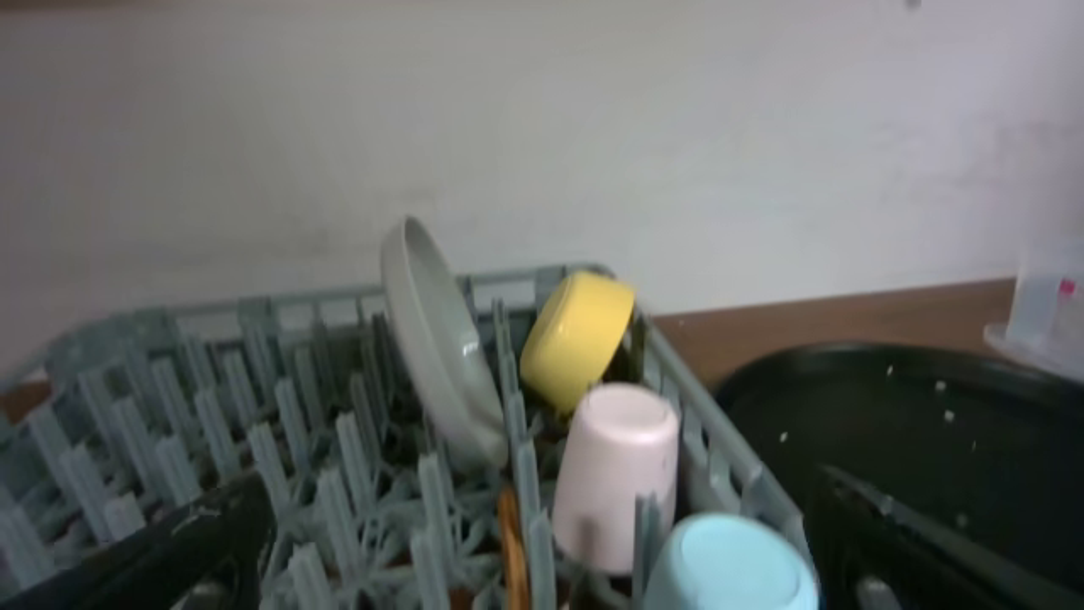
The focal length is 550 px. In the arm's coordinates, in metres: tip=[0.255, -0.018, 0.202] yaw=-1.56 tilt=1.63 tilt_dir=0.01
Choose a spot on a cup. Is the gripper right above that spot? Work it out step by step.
Cup: pixel (619, 463)
Where the gripper would land: below the picture
Gap right in the picture ≈ 0.034 m
Gap up in the picture ≈ 0.161 m
Picture right, in the arm's axes = (cos(yaw), sin(yaw)) = (cos(-1.56), sin(-1.56)) = (0.011, -1.000)
Picture up, in the arm's axes = (-sin(yaw), cos(yaw)) = (1.000, 0.011)
Move = gap right · picture right + gap up · picture up = 0.034 · (0.011, -1.000) + 0.161 · (1.000, 0.011) = (0.161, -0.032) m
Target = tip + move = (0.255, -0.018) + (0.161, -0.032) = (0.416, -0.050) m
Length of the move = √(0.161² + (-0.032)²) = 0.164 m
Lined up (within 0.02 m)? 0.164 ≥ 0.02, so no
